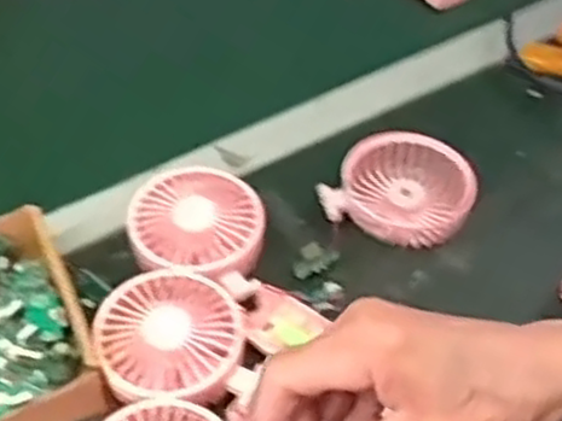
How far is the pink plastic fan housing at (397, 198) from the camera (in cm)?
61.9
